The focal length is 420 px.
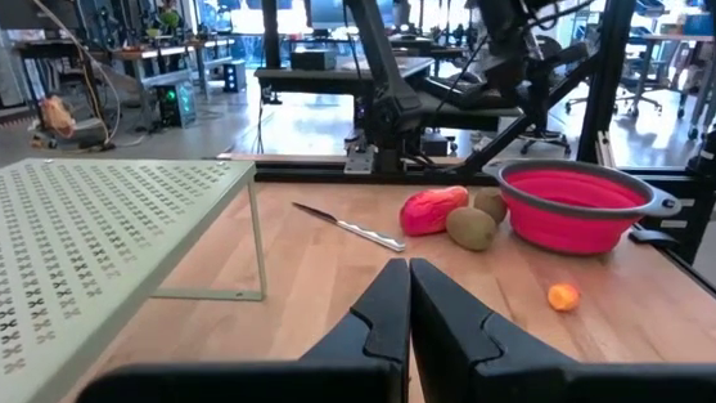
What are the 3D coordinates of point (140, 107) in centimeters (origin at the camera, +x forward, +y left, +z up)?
(474.2, 246.5, 106.6)

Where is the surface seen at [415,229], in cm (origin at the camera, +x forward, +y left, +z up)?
(57.8, -8.0, -3.9)

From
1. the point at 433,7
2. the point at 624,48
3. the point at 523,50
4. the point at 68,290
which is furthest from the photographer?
the point at 433,7

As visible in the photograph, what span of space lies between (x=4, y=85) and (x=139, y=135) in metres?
2.028

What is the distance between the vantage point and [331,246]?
1.847 ft

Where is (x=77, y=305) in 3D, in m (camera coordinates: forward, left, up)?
(0.200, 0.134, -0.050)

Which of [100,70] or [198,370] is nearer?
[198,370]

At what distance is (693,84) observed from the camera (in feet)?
13.807

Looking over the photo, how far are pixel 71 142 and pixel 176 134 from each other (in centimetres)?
98.0

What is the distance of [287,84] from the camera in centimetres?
124.7

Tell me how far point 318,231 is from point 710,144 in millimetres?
723

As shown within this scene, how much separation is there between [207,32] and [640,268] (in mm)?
5563

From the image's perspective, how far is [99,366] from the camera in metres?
0.372

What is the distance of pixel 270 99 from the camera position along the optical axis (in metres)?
1.346

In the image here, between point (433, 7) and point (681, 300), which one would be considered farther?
point (433, 7)

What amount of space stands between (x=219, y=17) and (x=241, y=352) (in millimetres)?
5610

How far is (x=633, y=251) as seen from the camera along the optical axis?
0.544 meters

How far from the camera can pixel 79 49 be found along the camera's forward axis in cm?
413.3

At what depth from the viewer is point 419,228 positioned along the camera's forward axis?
0.578 metres

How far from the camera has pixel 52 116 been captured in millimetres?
4118

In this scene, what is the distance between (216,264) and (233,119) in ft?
16.008

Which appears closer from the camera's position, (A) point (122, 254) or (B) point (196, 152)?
(A) point (122, 254)

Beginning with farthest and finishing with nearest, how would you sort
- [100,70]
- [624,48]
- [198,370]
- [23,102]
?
[23,102] > [100,70] > [624,48] > [198,370]
